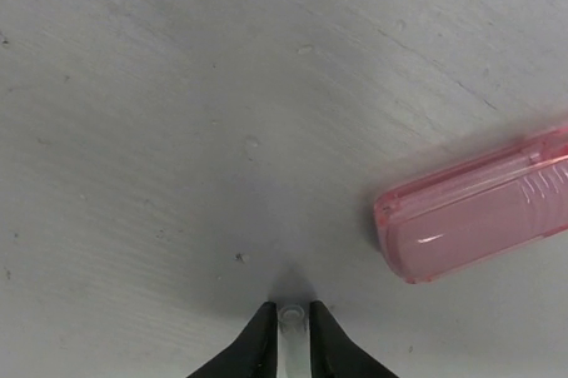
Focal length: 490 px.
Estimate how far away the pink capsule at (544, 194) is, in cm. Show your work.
Real span: about 2.5 cm
Edge pixels: (523, 137), (559, 232)
Apparent span = sqrt((559 - 523)^2 + (232 - 137)^2) = 102 px
Depth = focal length * real span / apparent span = 490 * 2.5 / 102 = 12.0 cm
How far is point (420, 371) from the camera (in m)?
0.167
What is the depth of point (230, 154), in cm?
11.8
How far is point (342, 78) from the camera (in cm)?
10.8
